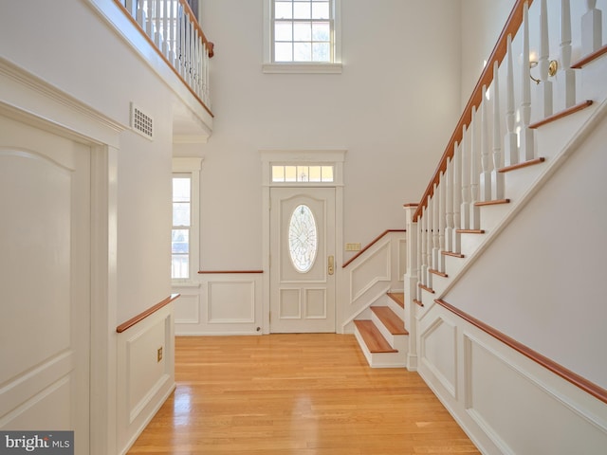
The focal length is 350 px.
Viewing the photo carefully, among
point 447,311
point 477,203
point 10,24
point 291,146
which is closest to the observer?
point 10,24

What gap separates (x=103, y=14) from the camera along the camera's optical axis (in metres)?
1.88

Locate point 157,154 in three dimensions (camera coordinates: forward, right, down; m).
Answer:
(2.73, -1.14, -0.57)

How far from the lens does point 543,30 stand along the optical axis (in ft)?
5.43

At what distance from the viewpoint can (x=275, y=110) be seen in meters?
4.66

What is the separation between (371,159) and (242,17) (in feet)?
8.41

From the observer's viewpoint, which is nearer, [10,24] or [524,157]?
[10,24]

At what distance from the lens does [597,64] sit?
1.38 meters

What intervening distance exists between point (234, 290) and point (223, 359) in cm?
105

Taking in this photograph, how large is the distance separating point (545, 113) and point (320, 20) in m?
3.95

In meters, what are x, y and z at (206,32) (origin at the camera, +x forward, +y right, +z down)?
(4.64, -1.30, -2.60)

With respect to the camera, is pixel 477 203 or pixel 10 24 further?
pixel 477 203

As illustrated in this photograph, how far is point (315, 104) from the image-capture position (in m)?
4.68

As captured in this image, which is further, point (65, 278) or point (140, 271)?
point (140, 271)

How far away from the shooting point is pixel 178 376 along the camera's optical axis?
3.36 m

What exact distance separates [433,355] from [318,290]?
193cm

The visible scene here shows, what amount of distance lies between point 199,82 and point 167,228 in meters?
2.03

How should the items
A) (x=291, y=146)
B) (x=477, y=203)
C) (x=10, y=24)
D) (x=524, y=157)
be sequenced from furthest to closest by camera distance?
(x=291, y=146)
(x=477, y=203)
(x=524, y=157)
(x=10, y=24)

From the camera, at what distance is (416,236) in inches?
140

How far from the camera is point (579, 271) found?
4.78 feet

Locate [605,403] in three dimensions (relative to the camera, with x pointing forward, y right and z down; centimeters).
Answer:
(129, 112, 65)

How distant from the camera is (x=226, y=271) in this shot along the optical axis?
462 centimetres

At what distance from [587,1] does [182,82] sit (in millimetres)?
2968
